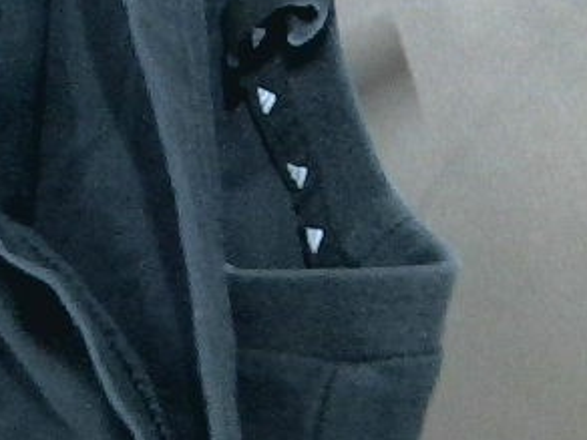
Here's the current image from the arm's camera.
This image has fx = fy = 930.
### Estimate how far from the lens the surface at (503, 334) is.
22.4 cm

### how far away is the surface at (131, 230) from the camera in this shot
21.1 cm

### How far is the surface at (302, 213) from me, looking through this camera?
22.1 cm

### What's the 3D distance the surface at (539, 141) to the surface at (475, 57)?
2.6 cm

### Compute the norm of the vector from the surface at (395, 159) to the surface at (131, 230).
6.6 cm

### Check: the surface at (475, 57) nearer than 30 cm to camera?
Yes

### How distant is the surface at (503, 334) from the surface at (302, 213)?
5.4 cm

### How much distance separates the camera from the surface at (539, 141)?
23.0 cm

